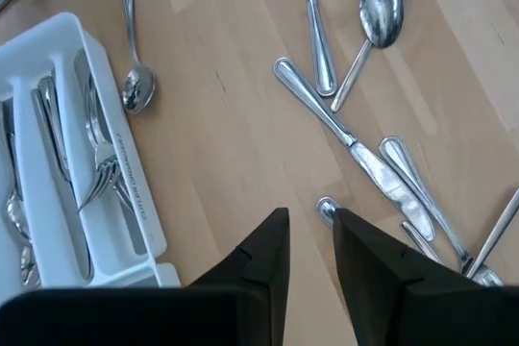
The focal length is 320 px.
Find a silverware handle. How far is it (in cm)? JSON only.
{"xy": [289, 76], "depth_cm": 30.8}
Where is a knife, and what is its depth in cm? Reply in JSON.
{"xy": [388, 182], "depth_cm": 28.1}
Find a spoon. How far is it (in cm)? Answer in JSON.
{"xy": [383, 19], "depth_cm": 29.0}
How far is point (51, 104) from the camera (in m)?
0.349
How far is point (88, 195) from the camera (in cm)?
30.3
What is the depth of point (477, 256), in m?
0.264
